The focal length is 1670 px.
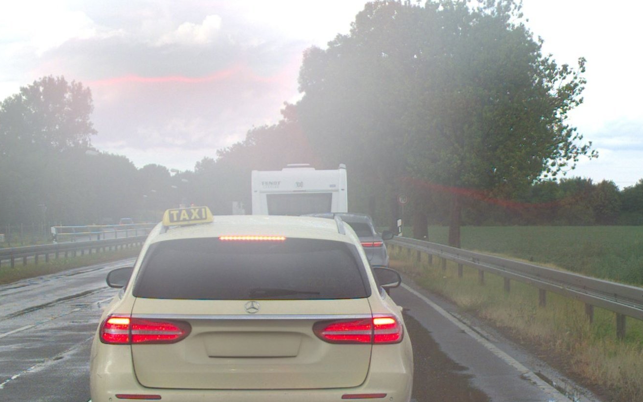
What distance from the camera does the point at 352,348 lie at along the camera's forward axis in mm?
8718

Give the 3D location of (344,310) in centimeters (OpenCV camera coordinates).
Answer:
(12, 57, 876)

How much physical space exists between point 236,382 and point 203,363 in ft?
0.67

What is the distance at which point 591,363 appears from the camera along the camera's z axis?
51.9 feet

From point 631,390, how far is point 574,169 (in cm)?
5735

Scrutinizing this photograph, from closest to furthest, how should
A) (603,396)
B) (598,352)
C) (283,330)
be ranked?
1. (283,330)
2. (603,396)
3. (598,352)

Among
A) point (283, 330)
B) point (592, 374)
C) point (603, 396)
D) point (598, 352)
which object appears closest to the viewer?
point (283, 330)

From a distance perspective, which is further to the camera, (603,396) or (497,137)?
(497,137)

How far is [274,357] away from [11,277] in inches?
1276

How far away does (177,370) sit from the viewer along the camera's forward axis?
8.69 metres

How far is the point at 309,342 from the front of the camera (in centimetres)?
880

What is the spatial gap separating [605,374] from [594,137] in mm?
55680

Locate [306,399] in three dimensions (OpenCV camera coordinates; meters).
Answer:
(-0.08, 1.03, 8.70)

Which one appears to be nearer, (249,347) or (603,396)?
(249,347)

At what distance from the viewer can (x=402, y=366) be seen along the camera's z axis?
875 centimetres

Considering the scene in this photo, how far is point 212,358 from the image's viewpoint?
8.52 m

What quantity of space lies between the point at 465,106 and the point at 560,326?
148 ft

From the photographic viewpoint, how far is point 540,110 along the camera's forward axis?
67967 mm

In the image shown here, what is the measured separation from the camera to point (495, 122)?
239ft

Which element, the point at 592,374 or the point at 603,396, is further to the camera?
the point at 592,374

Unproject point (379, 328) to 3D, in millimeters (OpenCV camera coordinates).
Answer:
(303, 658, 8702)

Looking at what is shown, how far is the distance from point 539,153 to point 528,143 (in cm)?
245

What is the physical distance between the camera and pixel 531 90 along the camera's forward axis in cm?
7148
